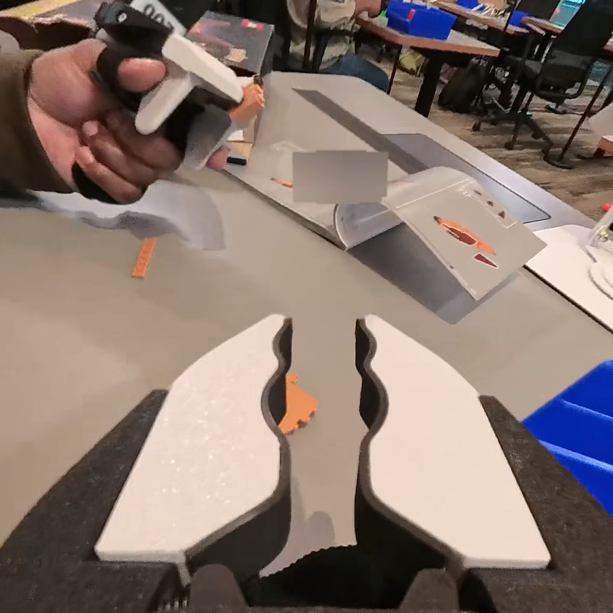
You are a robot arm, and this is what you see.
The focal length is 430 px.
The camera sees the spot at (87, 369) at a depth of 24.6 cm.
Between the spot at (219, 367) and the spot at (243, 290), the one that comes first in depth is the spot at (219, 367).
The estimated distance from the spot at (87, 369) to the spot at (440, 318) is 25.0 cm.
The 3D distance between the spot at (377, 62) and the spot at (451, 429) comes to 592.5 cm.
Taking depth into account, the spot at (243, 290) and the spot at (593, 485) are 24.5 cm apart.
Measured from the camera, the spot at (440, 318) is 33.6 cm away.
